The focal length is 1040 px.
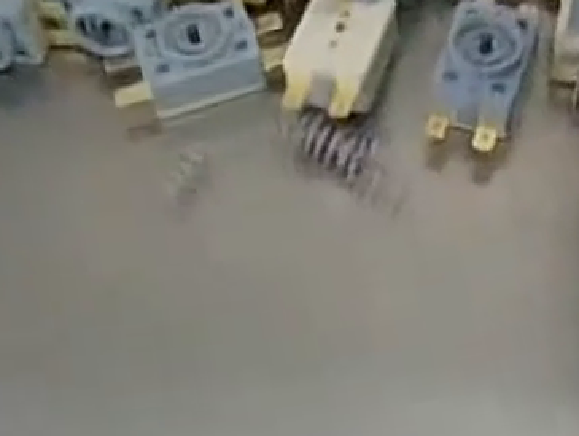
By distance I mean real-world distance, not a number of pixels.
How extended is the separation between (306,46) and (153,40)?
1.98 inches

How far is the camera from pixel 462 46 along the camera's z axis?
31.2cm

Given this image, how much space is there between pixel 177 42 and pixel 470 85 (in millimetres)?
93

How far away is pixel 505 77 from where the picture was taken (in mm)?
308

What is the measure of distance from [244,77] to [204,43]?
17mm

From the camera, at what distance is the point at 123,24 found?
33.6 centimetres

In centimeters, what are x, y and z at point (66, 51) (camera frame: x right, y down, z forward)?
(-7.8, -5.8, 36.1)

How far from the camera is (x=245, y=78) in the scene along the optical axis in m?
0.33

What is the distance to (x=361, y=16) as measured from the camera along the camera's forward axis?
0.32m

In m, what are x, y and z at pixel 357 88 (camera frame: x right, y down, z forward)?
(0.020, -0.039, 0.309)

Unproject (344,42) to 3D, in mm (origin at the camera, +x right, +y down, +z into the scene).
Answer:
(17, -54, 315)

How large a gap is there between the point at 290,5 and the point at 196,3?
34 mm

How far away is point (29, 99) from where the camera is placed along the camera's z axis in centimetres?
39.0

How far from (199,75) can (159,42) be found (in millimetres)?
18

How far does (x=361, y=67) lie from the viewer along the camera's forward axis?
31.1 cm

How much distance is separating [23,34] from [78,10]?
0.82 inches

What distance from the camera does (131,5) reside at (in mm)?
332

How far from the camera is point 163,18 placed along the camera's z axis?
0.33 meters
